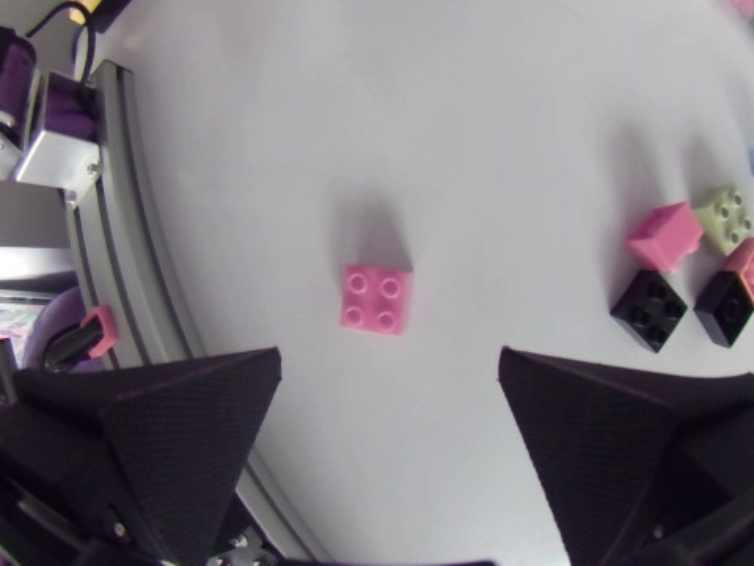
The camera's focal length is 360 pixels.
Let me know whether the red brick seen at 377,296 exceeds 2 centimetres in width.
Yes.
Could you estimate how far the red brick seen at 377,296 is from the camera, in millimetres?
170 millimetres.
